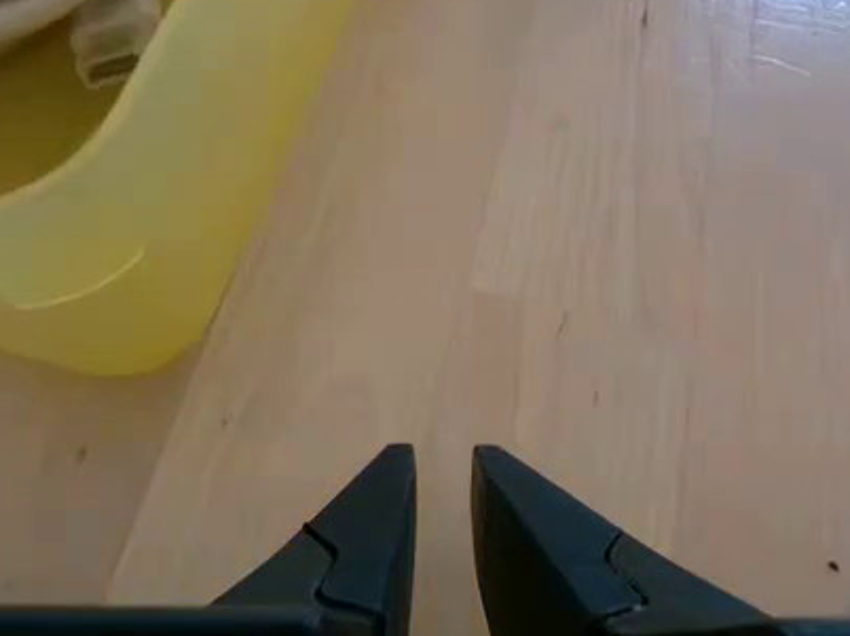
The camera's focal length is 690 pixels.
Sideways and up-down adjustment to point the claw at the bin @ (20,208)? Tell me briefly.
Answer:
Correction is 2.2 in to the left and 1.7 in up.
